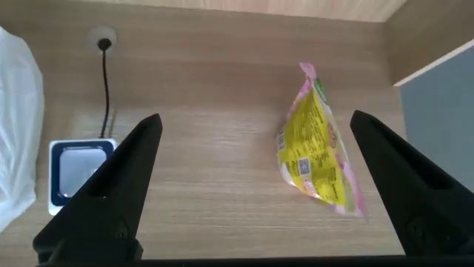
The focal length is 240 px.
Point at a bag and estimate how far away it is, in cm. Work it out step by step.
Location: (22, 99)
Edge pixels: (21, 39), (21, 213)
Apparent size = 213 - 39 = 174 px
Real size ≈ 27.2 cm
Depth = focal length × real size / apparent size = 240 × 27.2 / 174 = 37.5 cm
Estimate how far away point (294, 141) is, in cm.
35.1
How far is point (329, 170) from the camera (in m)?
0.291
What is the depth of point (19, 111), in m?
0.353
